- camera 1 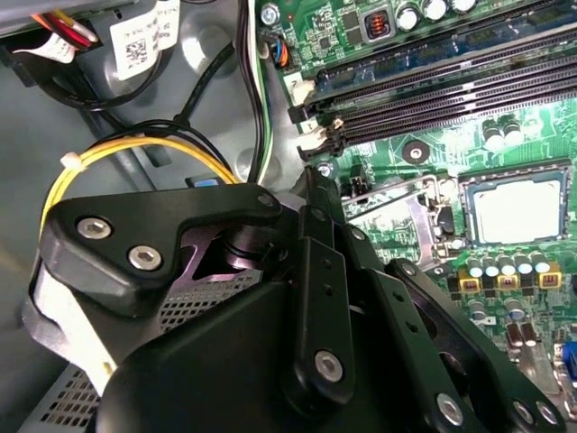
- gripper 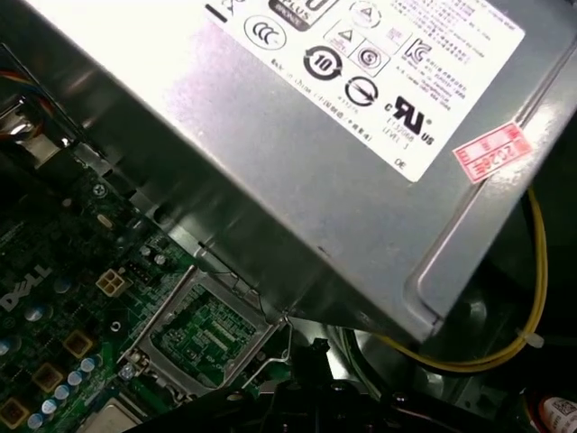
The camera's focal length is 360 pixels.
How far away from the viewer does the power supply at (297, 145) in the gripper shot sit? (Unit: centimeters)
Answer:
5.7 centimetres
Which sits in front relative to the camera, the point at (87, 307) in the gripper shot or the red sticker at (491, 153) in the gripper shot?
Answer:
the red sticker at (491, 153) in the gripper shot
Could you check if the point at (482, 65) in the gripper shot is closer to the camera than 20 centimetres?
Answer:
yes
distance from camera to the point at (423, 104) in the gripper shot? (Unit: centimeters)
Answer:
6.2 centimetres
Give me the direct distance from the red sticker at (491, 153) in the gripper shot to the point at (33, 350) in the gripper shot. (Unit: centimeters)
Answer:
20.2 centimetres
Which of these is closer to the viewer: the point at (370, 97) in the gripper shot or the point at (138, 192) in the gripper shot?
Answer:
the point at (370, 97) in the gripper shot
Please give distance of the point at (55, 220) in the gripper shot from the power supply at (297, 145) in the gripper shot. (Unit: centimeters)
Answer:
17.5 centimetres
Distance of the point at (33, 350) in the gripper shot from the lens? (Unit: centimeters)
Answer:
16.7 centimetres
